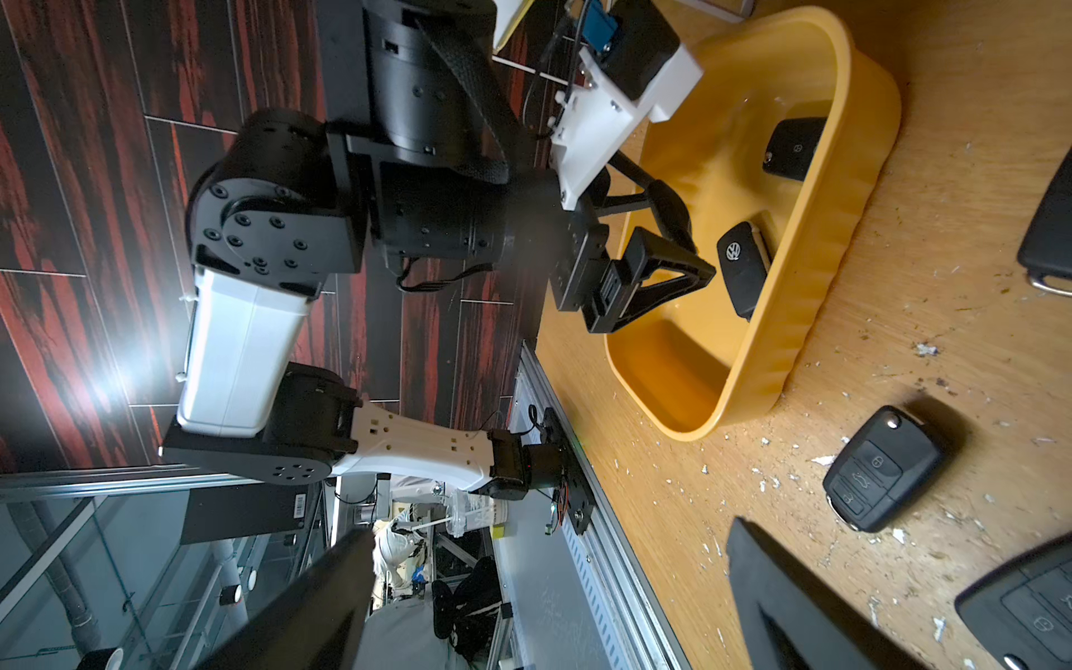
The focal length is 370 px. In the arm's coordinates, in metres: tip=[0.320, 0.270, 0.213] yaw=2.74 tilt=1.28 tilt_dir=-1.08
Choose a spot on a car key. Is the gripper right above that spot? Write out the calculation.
Car key: pixel (891, 456)
Where the gripper would land: (981, 488)
Error right in the image: about -0.024 m
Error up in the image: about 0.010 m
Image right, in the arm's axes = (cos(yaw), sin(yaw)) = (cos(2.74), sin(2.74)) = (-0.920, 0.391)
Image up, in the arm's axes = (-sin(yaw), cos(yaw)) = (-0.391, -0.920)
Move = error right * image right + error up * image up = -0.024 * (-0.920, 0.391) + 0.010 * (-0.391, -0.920) = (0.018, -0.019) m
New position = tip + move = (0.320, 0.270) + (0.018, -0.019) = (0.338, 0.251) m
Distance to move = sqrt(0.018^2 + (-0.019)^2) = 0.026 m
Lined up (within 0.02 m)? 0.026 >= 0.02, so no
